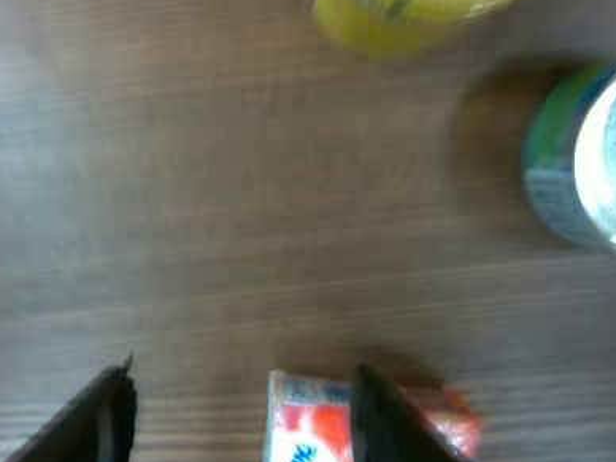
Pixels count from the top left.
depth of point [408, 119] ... 196 mm
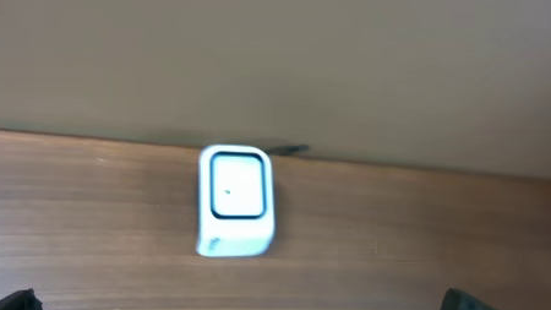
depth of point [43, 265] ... 432 mm
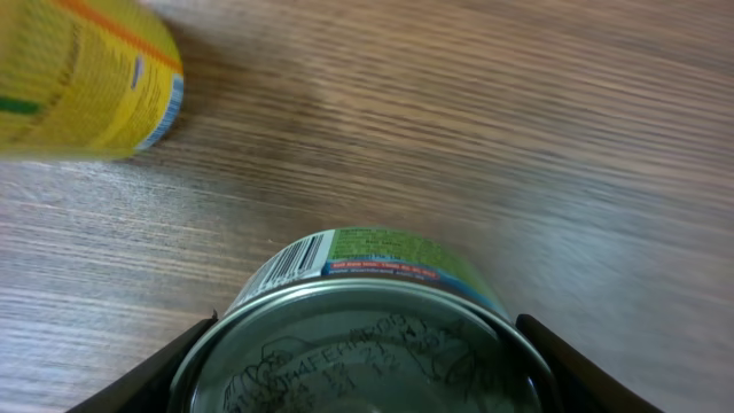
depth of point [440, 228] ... 150 mm
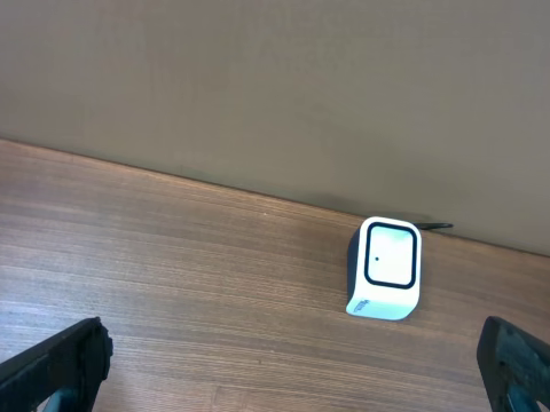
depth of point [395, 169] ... 535 mm
